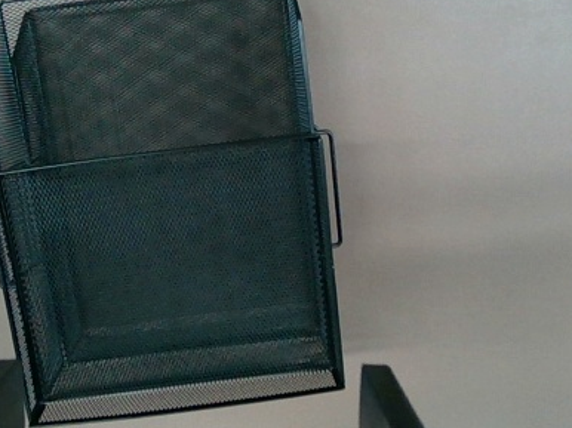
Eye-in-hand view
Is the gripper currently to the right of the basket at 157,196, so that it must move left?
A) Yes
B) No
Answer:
A
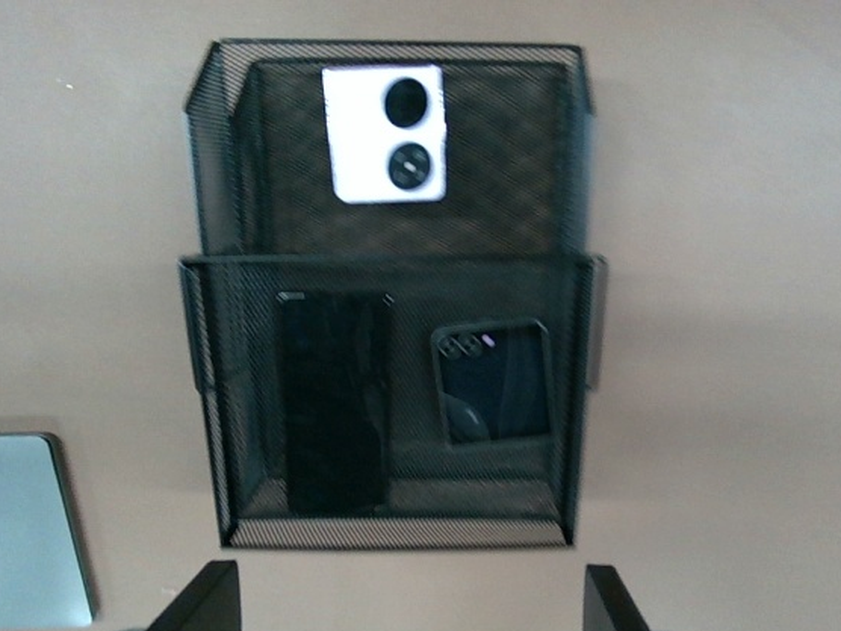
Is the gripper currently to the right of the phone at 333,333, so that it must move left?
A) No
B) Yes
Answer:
B
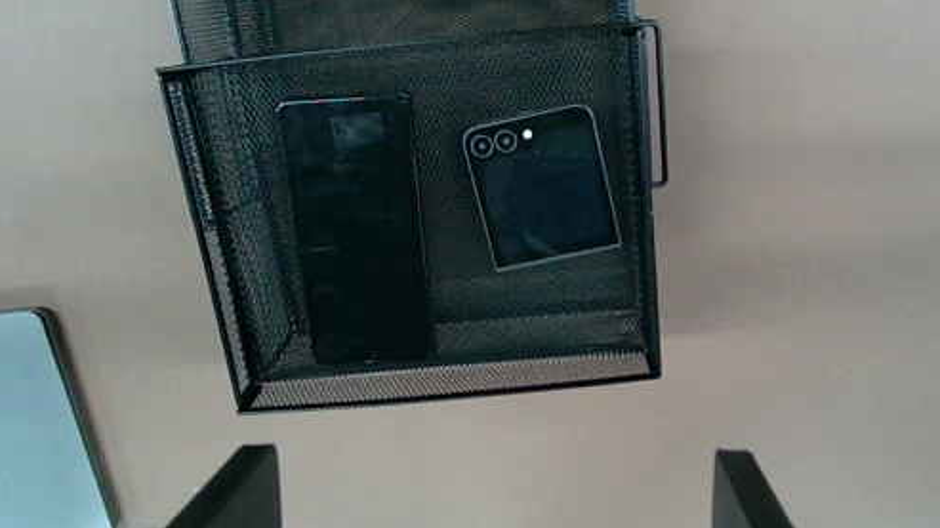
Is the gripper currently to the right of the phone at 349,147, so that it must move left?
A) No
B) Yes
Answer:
B
